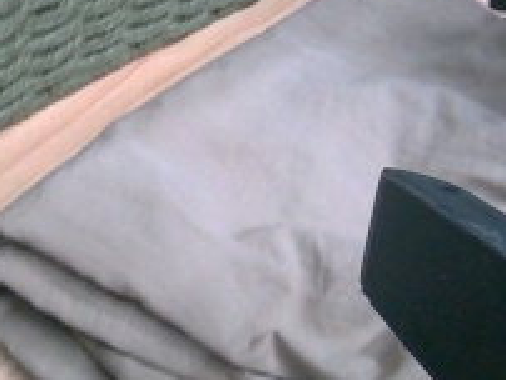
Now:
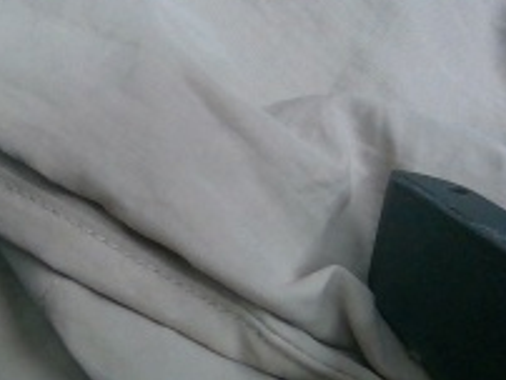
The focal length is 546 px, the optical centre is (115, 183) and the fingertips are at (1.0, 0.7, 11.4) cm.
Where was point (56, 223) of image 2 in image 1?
[114, 320]
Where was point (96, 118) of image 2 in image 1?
[132, 252]
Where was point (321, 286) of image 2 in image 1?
[271, 344]
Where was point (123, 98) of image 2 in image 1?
[146, 240]
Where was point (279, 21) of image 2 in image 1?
[240, 173]
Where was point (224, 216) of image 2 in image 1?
[213, 300]
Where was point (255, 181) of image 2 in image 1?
[229, 282]
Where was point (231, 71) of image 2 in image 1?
[211, 212]
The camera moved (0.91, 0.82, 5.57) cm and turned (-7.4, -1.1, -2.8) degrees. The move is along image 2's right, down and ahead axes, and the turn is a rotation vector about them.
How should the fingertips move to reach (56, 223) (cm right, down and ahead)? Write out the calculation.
In image 1: (114, 320)
Lens distortion: small
Without the rotation = (114, 320) rotated by (7.4, 1.1, 2.8) degrees = (120, 247)
Parallax in x = 120 − 56 = 64 px
Pixels from centre = 120 − 115 = 5 px
Depth = (focal length × move right − pixels from centre × move ahead) ÷ parallax = (546 × 0.91 − 5 × 5.57) ÷ 64 = (496.86 − 27.85) ÷ 64 = 469.01 ÷ 64 = 7.3 cm
Right of the camera = (x − centre x) × depth ÷ focal length = (56 − 115) × 7.3 ÷ 546 = -0.8 cm
Down from the camera = (y − centre y) × depth ÷ focal length = (223 − 183) × 7.3 ÷ 546 = 0.5 cm
From the fingertips = (right, down, depth) − fingertips = (-0.8, 0.5, 7.3) − (1.0, 0.7, 11.4) = (-1.8, -0.2, -4.1) cm
Would the fingertips close on that exact spot? maybe
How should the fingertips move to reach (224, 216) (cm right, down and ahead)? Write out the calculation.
In image 1: (213, 300)
Lens distortion: small
Without the rotation = (213, 300) rotated by (7.4, 1.1, 2.8) degrees = (218, 233)
Parallax in y = 233 − 216 = 17 px
Pixels from centre = 233 − 183 = 50 px
Depth = (focal length × move down − pixels from centre × move ahead) ÷ parallax = (546 × 0.82 − 50 × 5.57) ÷ 17 = (447.72 − 278.5) ÷ 17 = 169.22 ÷ 17 = 10.0 cm
Right of the camera = (x − centre x) × depth ÷ focal length = (224 − 115) × 10.0 ÷ 546 = 2.0 cm
Down from the camera = (y − centre y) × depth ÷ focal length = (216 − 183) × 10.0 ÷ 546 = 0.6 cm
From the fingertips = (right, down, depth) − fingertips = (2.0, 0.6, 10.0) − (1.0, 0.7, 11.4) = (1.0, -0.1, -1.4) cm
Would the fingertips close on that exact spot? yes
